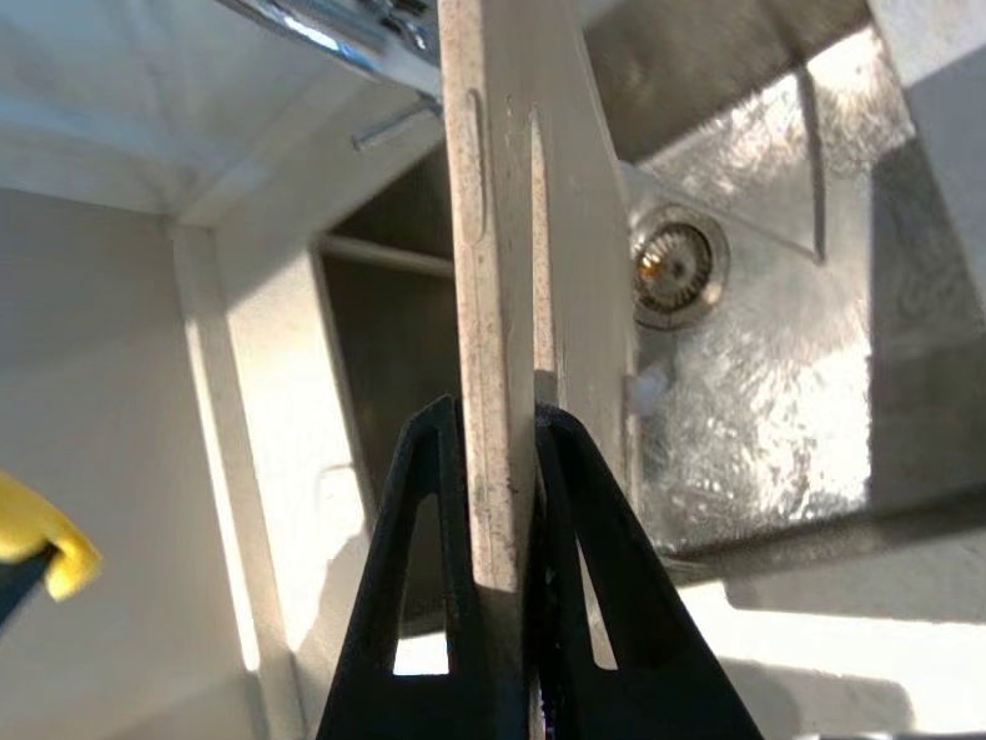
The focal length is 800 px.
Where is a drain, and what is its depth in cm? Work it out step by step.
Location: (682, 251)
Edges: (677, 207), (684, 324)
Apparent size = sqrt((684 - 677)**2 + (324 - 207)**2) = 117 px
Actual size ~ 11.0 cm
Distance from the camera = focal length * actual size / apparent size = 800 * 11.0 / 117 = 75.2 cm
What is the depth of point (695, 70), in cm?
62.6
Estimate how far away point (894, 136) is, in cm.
60.1
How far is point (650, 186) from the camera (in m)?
0.753
